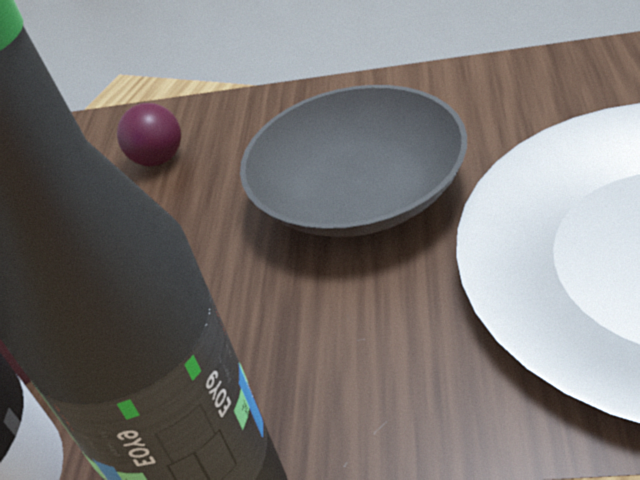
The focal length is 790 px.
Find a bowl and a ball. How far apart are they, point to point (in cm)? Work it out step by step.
Bowl: pixel (354, 159), depth ≈ 46.6 cm
Ball: pixel (149, 134), depth ≈ 47.9 cm
Difference in the image plane ≈ 12.5 cm
Depth difference = 47.9 - 46.6 = 1.3 cm
Straight-line distance = √(difference in the image plane² + depth difference²) = √(12.5² + 1.3²) = 12.6 cm
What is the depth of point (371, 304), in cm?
38.7
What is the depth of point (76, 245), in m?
0.199
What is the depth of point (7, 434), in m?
0.313
